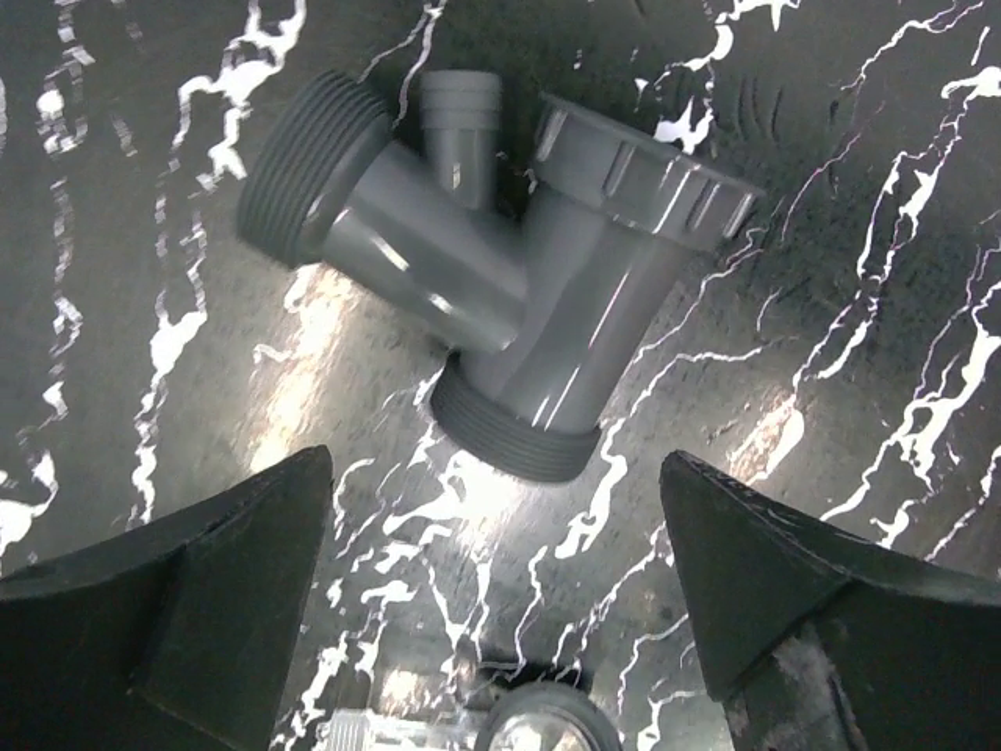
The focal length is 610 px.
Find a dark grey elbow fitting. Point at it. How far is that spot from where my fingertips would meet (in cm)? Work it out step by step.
Where the fingertips would meet: at (494, 460), depth ≈ 14.9 cm
Dark grey elbow fitting: at (543, 304), depth ≈ 17.5 cm
Forward = object depth - fingertip depth = 17.5 - 14.9 = 2.6 cm
Right of the fingertips ≈ 1.4 cm
Down from the fingertips ≈ -4.1 cm
Straight-line distance = √(forward² + right² + down²) = √(2.6² + 1.4² + (-4.1)²) = 5.1 cm
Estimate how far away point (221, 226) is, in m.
0.212
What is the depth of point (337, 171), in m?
0.158
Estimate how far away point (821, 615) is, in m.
0.075
